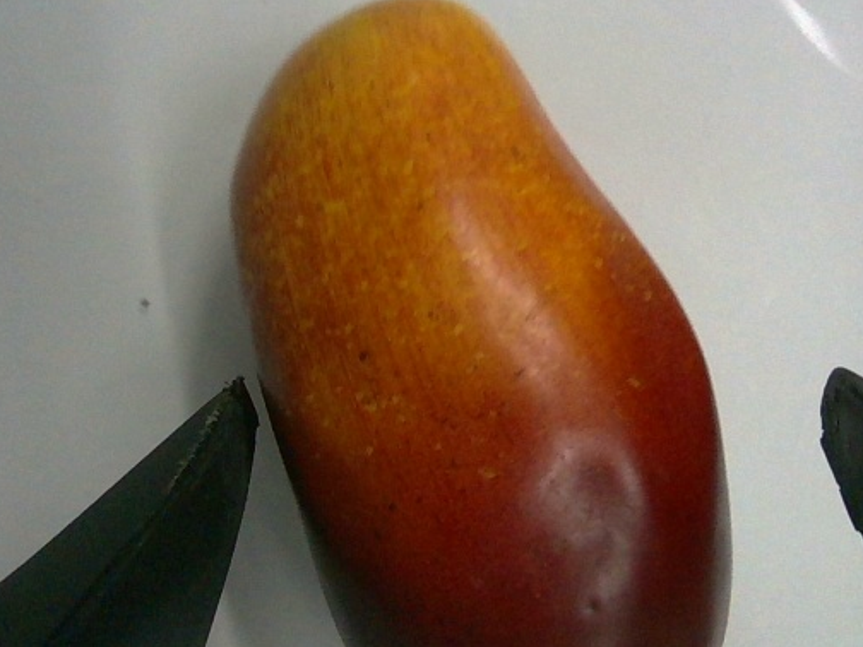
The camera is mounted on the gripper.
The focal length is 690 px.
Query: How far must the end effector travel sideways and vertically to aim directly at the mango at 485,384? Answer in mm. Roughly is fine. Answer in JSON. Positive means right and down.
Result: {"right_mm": -8, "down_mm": -21}
